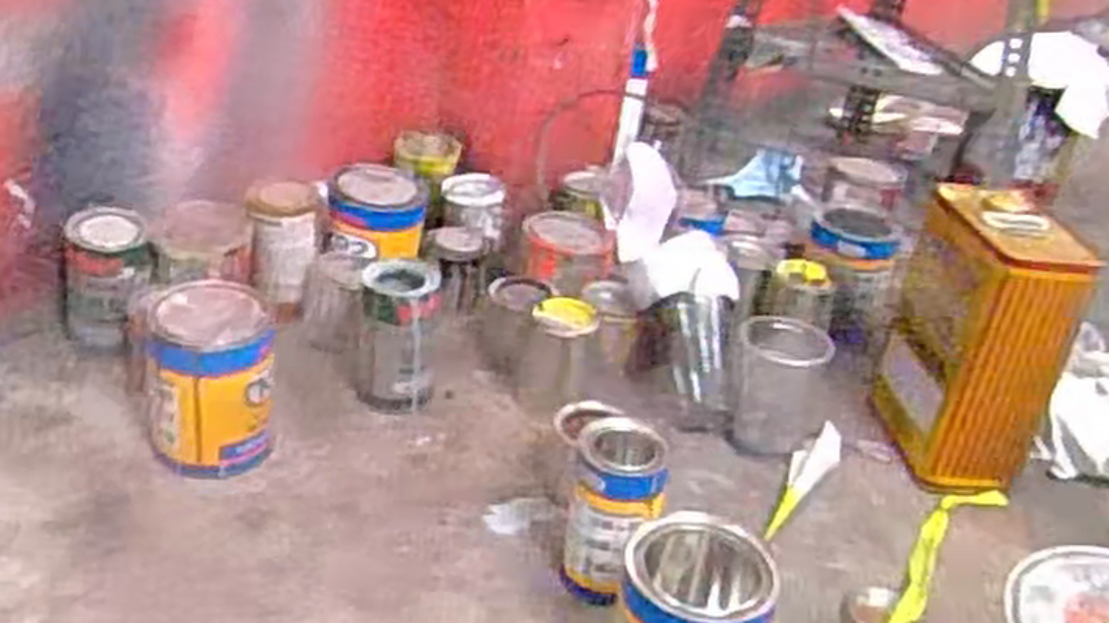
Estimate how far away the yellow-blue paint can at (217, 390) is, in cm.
101.7
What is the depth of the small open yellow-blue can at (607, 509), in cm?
93.0
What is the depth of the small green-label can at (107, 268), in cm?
112.2
